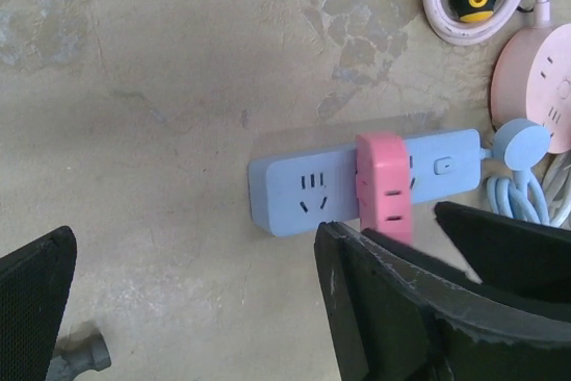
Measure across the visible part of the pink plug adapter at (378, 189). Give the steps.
Actual span ≈ 2.9 cm
Edge pixels: (356, 190), (409, 188)
Span in the image = sqrt((409 - 356)^2 + (190 - 188)^2) = 53 px
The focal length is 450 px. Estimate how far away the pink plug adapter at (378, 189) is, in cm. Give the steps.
Distance = focal length * actual span / span in the image = 450 * 2.9 / 53 = 24.6 cm
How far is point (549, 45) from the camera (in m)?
0.325
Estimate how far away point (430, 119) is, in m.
0.328
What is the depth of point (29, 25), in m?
0.214
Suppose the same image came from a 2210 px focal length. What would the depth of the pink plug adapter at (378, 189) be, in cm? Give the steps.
Distance = focal length * actual span / span in the image = 2210 * 2.9 / 53 = 120.9 cm
